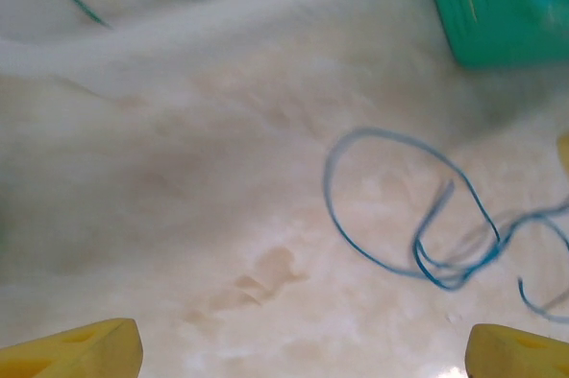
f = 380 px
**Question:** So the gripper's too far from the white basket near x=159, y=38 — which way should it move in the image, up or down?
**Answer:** up

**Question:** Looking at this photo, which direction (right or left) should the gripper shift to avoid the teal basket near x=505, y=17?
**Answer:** left

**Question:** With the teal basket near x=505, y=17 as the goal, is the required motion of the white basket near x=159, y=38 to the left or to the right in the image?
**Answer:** right

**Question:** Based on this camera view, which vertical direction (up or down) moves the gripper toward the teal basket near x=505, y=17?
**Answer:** up

